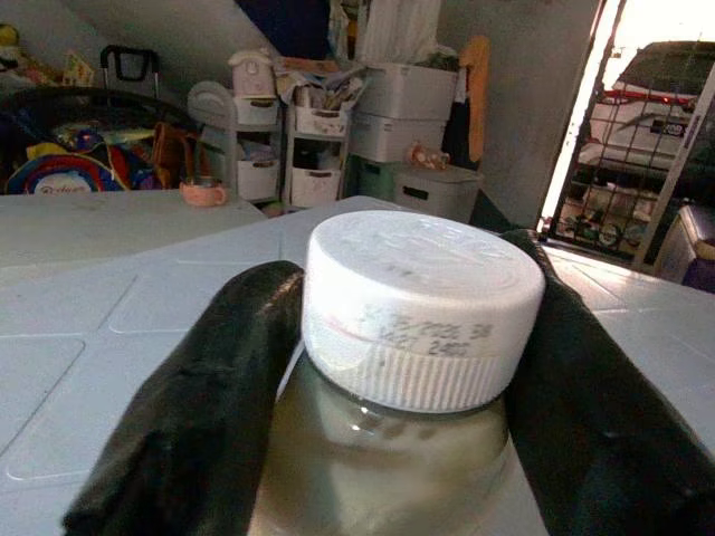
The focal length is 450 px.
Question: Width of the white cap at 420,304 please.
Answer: About 36 mm.

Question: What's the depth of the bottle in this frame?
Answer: About 69 mm.

